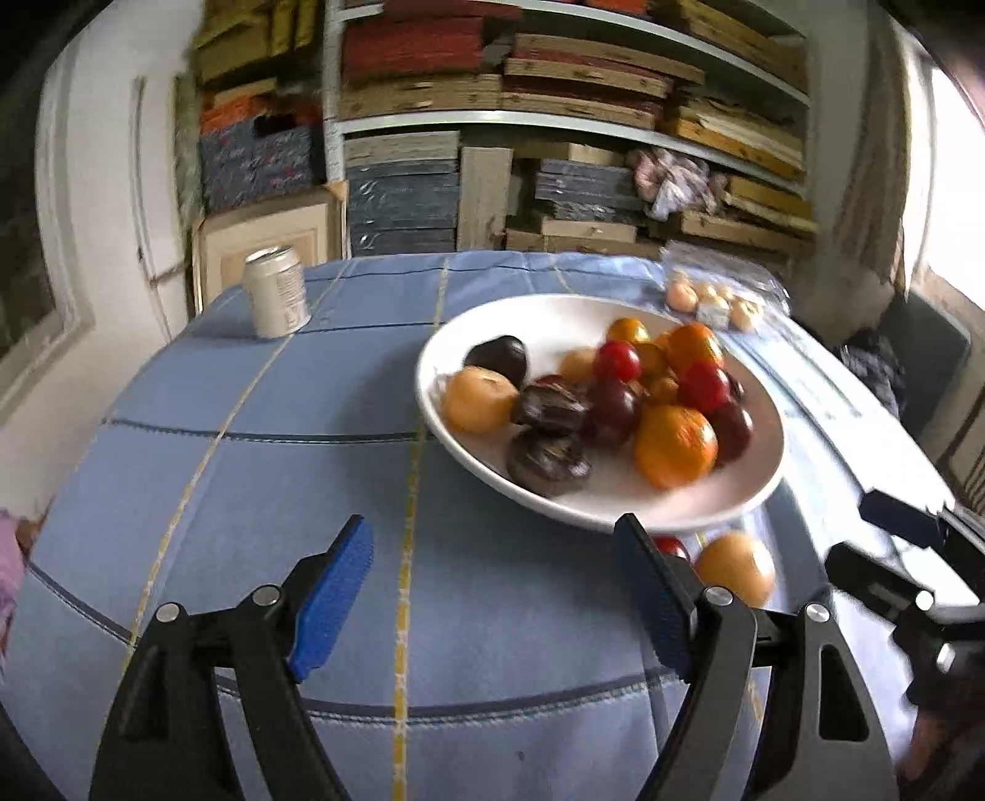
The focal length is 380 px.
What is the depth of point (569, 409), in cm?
18.7
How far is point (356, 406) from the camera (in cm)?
26.4
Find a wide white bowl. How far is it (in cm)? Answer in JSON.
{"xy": [552, 323], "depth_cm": 33.2}
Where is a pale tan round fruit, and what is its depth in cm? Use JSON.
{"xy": [477, 402], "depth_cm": 20.8}
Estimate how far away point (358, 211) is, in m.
1.12
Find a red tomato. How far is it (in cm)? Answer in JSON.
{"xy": [617, 360], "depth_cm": 21.9}
